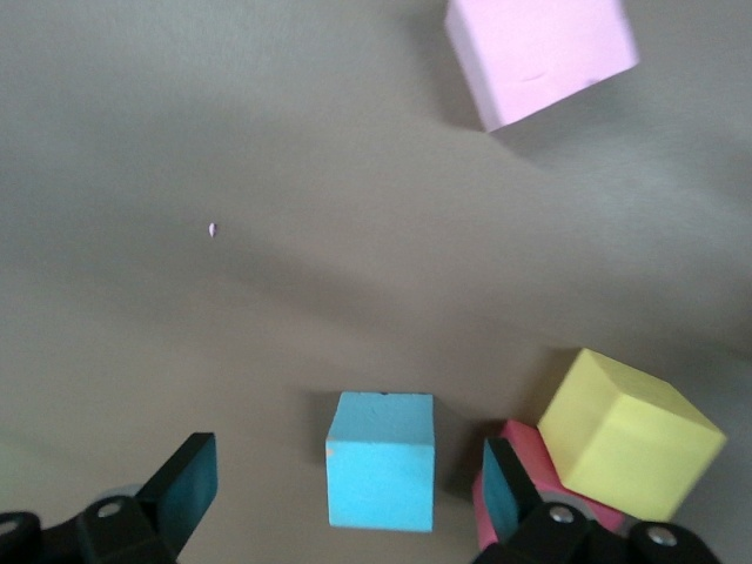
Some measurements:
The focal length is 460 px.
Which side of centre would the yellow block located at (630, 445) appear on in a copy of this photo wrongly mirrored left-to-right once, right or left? left
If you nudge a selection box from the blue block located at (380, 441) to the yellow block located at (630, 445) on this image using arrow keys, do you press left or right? right
